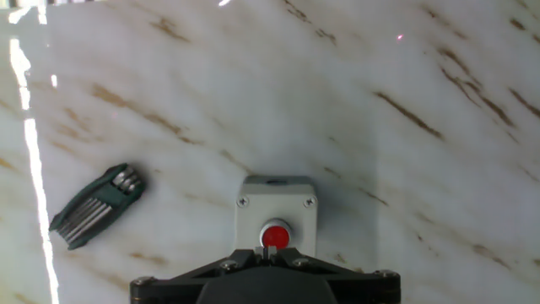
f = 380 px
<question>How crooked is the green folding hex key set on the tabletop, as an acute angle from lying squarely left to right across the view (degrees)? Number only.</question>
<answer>43</answer>
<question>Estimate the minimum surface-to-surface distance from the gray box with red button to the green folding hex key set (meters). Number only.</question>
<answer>0.107</answer>
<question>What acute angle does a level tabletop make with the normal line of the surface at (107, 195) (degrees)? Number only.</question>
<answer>86</answer>
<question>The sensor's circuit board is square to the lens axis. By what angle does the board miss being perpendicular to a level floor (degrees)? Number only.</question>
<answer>81</answer>
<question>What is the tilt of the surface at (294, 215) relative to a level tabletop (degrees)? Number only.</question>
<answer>4</answer>
